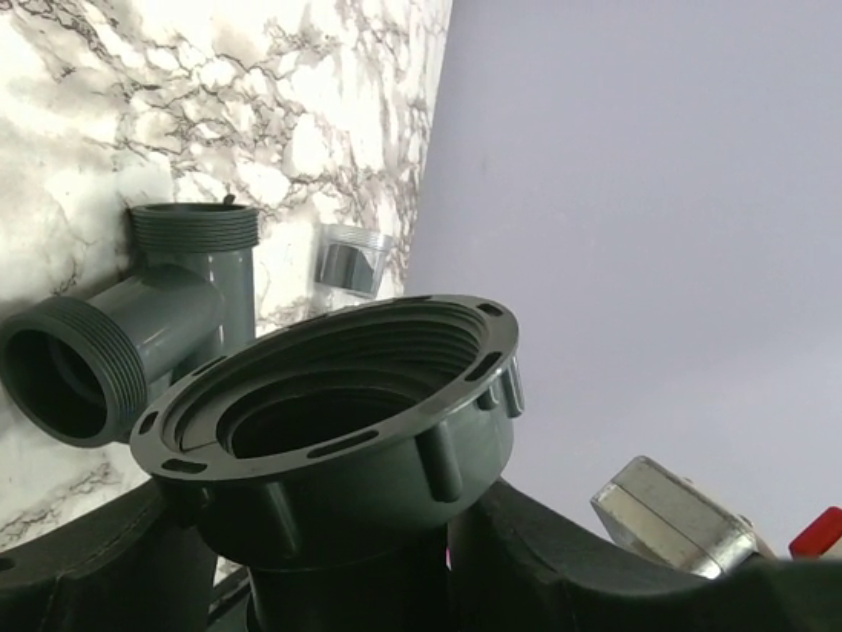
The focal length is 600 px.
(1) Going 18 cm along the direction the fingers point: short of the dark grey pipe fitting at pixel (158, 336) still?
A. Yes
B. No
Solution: B.
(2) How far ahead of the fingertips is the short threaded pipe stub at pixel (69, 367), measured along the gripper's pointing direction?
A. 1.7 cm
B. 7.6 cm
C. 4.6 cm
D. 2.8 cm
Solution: B.
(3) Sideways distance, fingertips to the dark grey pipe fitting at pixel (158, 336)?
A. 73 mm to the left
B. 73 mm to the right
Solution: A.
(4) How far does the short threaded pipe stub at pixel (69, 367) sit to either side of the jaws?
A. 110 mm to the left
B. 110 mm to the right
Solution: A.
